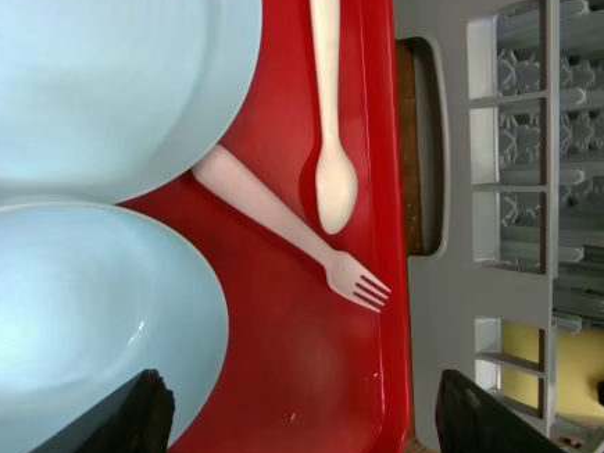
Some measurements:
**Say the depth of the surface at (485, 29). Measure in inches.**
about 10.4 in

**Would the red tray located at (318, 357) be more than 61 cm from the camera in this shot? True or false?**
false

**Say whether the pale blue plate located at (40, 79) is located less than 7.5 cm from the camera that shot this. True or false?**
false

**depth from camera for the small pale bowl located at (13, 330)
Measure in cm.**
about 17.8 cm

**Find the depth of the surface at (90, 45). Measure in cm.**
about 18.9 cm

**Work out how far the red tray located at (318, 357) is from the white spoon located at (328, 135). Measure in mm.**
about 137 mm

